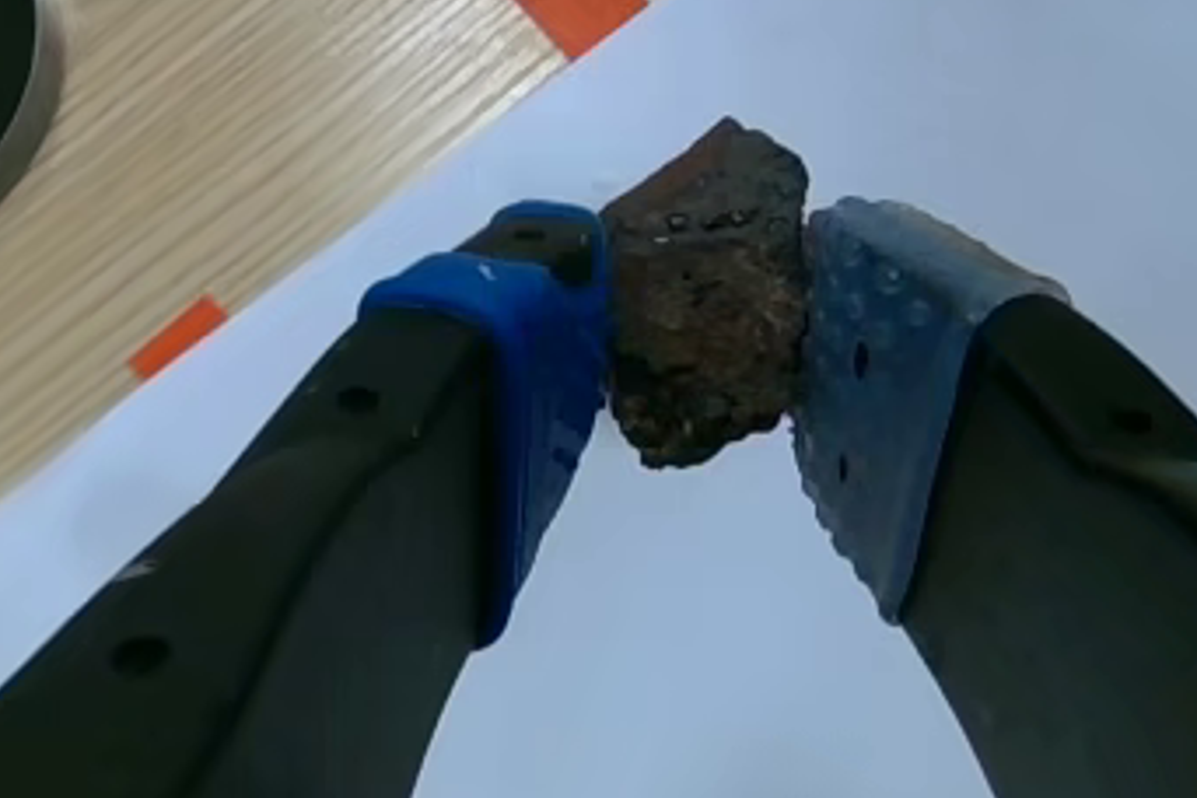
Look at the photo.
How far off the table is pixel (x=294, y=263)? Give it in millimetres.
0
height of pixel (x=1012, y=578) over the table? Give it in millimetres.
134
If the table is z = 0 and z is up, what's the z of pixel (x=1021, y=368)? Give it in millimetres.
142
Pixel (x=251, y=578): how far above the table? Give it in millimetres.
162
